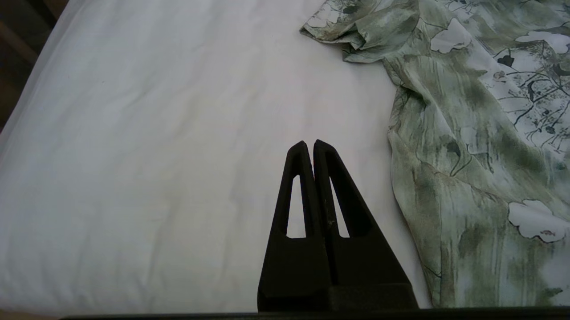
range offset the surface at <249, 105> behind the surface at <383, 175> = 43 mm
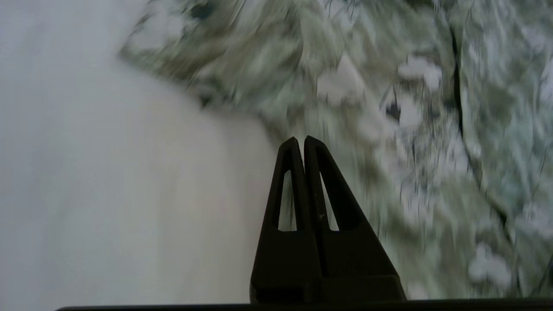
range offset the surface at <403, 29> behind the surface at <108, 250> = 93 mm
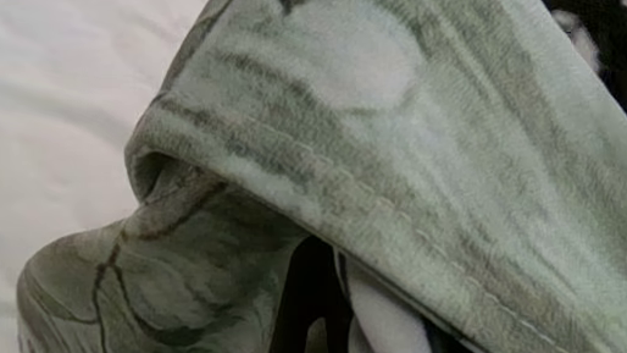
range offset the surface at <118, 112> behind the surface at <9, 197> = 85 mm
